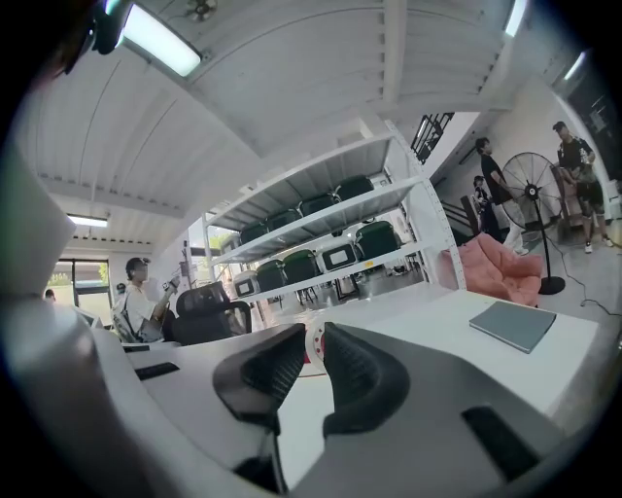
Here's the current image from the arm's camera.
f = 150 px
The spot at 209,327 is how far from the camera?
about 70.3 cm
The spot at 296,285 and the spot at 322,115: which one is nearer to the camera?
the spot at 296,285
Work out how far the spot at 328,265 is from the camera's viewpoint.
about 114.4 cm
Distance of the spot at 231,241 from the lens?
about 143.1 cm
Can you measure the spot at 231,241 to the spot at 328,265?
about 103.9 cm
How long would a straight line from the spot at 209,327 to the spot at 322,115 be?
about 258.3 cm
When you look at this picture and think about how far things are from the camera, which would you say is nearer, the spot at 312,139 or the spot at 332,216?
the spot at 332,216
